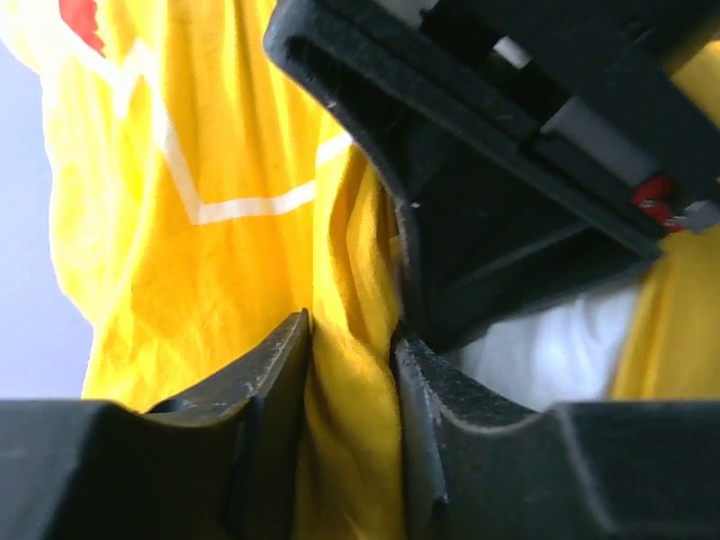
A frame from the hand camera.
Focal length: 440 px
Q1. Looking at this photo, is point (324, 336) farther from the camera than point (91, 77)?
A1. Nope

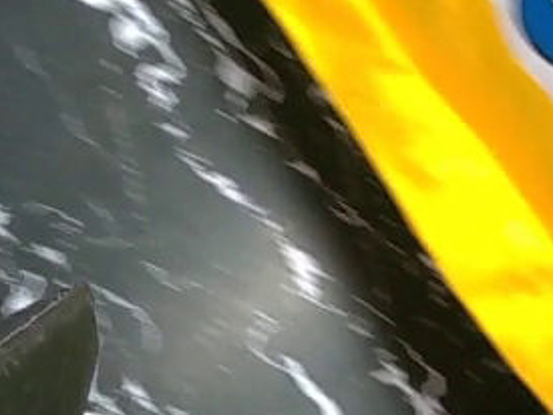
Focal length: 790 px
Q2. Looking at this photo, is point (344, 49) farther from the camera than point (366, 172)?
A2. Nope

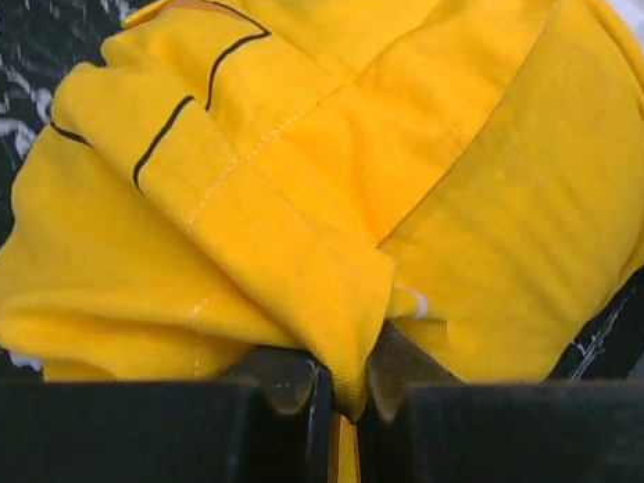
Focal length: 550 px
Q3. Looking at this photo, is point (225, 387) farther from the camera than point (107, 328)?
A3. Nope

